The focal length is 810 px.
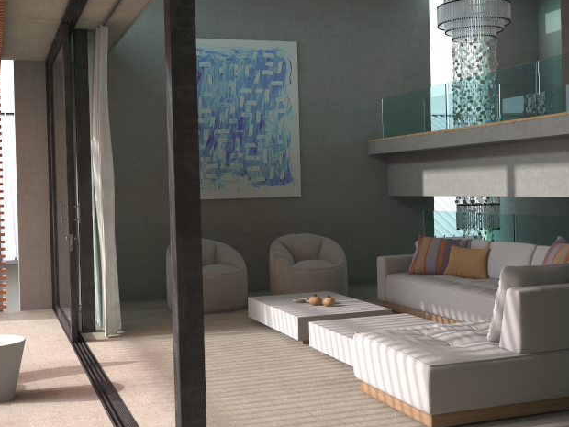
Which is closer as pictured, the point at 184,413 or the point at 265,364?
the point at 184,413

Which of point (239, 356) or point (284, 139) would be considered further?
point (284, 139)

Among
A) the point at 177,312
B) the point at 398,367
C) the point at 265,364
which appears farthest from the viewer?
the point at 265,364

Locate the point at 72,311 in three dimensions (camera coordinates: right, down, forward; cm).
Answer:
(-192, 89, 739)

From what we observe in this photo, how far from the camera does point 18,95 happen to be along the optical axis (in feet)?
31.4

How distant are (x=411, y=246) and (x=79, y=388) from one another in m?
6.53

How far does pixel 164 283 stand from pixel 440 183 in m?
3.64

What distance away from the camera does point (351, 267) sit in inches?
436

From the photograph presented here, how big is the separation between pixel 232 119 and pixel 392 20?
2.73 meters

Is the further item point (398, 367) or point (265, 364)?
point (265, 364)

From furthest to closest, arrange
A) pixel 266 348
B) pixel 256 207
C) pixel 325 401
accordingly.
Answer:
pixel 256 207, pixel 266 348, pixel 325 401

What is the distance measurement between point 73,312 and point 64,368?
1.03 meters

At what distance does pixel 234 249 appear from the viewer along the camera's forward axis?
9.61 m

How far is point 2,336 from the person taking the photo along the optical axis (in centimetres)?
570

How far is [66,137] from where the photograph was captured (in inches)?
289

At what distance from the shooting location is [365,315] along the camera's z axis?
719cm

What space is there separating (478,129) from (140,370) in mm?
4465

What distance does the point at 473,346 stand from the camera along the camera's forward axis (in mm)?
4849

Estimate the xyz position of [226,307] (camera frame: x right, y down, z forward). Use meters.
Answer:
(-0.64, 1.03, 8.95)

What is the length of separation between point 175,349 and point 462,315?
4.11 metres

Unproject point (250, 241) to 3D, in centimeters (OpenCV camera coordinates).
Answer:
(-45, 37, 1058)

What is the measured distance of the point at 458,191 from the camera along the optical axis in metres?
9.55

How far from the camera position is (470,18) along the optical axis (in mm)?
10851
